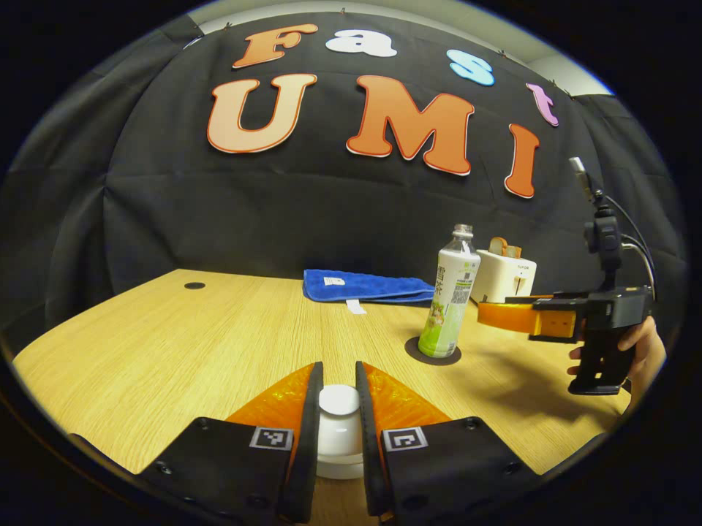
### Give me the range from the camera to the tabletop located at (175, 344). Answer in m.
roughly 0.251 metres

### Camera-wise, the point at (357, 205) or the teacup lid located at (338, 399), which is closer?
the teacup lid located at (338, 399)

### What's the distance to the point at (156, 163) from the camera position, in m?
roughly 0.442 metres

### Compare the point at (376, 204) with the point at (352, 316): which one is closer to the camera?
the point at (352, 316)

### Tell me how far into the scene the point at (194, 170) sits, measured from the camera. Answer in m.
roughly 0.499 metres

